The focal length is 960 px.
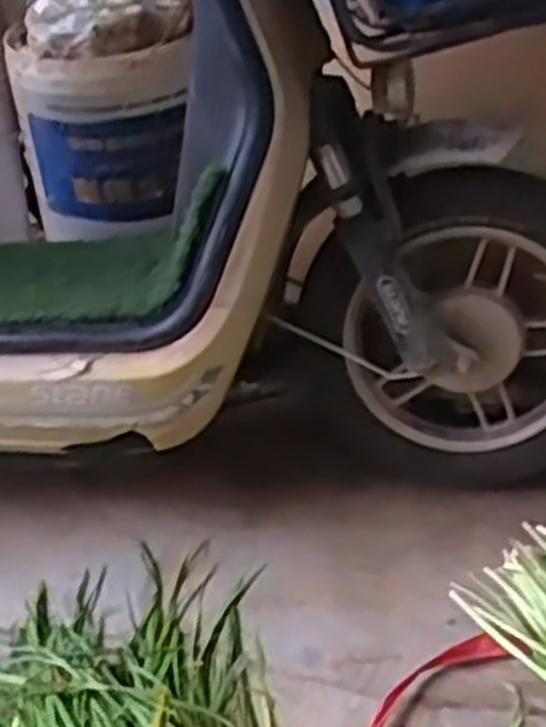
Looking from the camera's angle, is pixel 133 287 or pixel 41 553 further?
pixel 41 553

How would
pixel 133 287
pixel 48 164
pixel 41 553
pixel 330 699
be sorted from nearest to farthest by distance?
1. pixel 330 699
2. pixel 133 287
3. pixel 41 553
4. pixel 48 164

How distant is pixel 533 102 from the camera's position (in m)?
0.972

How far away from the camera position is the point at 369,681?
907 millimetres

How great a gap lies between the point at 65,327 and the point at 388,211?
33.2cm

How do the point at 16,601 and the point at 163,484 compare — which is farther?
the point at 163,484

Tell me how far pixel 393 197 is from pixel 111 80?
1.214 feet

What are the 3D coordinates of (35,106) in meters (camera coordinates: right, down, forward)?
(-0.283, -0.304, 1.177)

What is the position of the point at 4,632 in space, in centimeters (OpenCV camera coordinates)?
(-28.1, 28.3, 99.5)

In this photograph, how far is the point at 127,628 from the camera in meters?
0.978

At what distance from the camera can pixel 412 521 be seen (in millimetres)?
1081

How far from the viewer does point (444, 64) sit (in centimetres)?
89.7

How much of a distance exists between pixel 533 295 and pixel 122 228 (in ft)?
1.697

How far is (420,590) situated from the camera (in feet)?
3.233

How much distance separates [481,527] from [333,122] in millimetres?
469

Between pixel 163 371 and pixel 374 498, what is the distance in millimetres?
323

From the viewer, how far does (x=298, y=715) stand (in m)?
0.879

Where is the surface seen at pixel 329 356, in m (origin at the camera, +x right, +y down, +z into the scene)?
(0.061, -0.006, 1.038)

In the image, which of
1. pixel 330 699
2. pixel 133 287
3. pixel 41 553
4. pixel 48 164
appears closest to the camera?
pixel 330 699

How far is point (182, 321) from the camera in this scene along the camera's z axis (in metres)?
0.940

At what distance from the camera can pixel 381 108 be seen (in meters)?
0.948

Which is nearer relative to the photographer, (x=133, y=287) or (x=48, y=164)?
(x=133, y=287)

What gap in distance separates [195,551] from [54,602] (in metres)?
0.160
